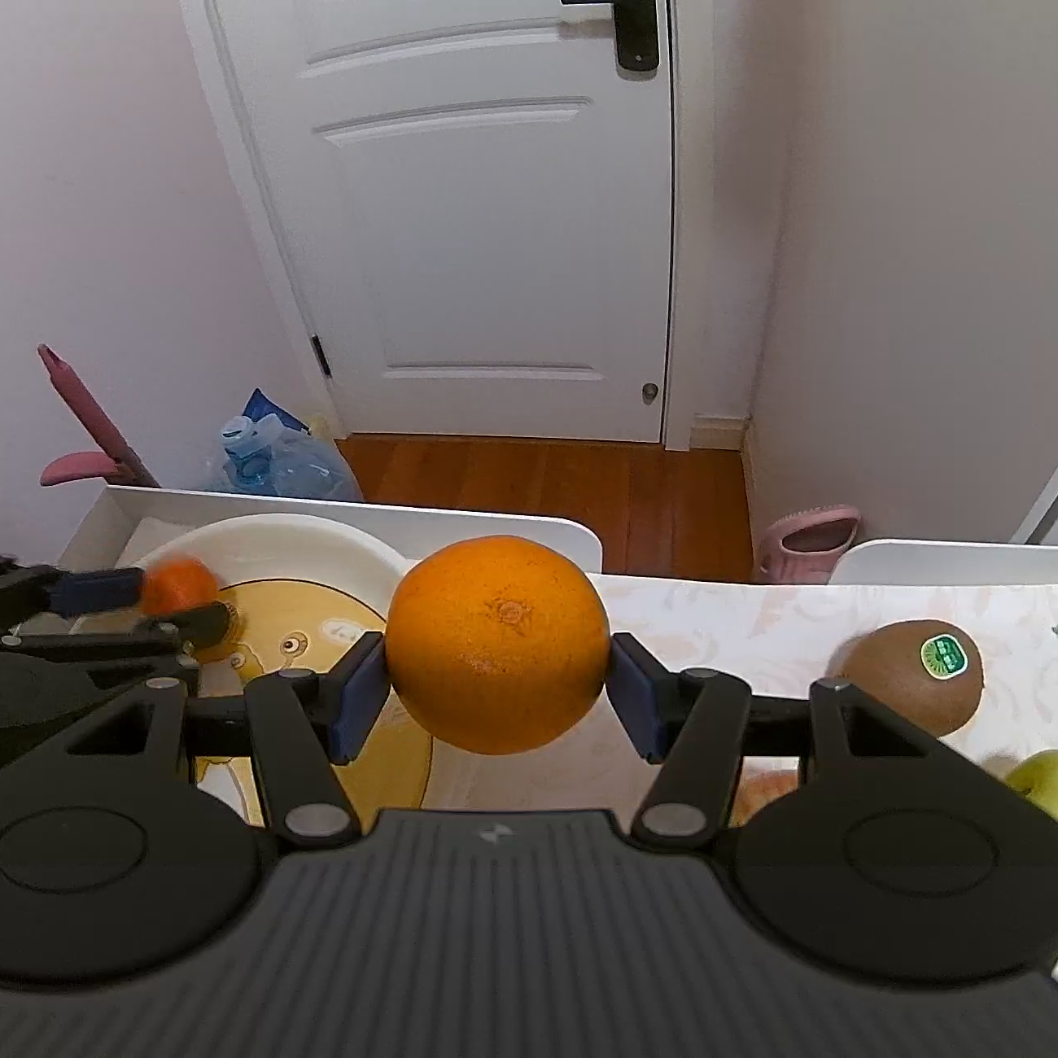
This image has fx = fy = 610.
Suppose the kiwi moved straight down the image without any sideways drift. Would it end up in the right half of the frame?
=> Yes
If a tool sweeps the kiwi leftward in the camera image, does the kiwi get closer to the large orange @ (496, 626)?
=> Yes
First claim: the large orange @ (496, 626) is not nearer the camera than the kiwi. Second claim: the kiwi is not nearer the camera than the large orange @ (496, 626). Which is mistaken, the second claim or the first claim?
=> The first claim
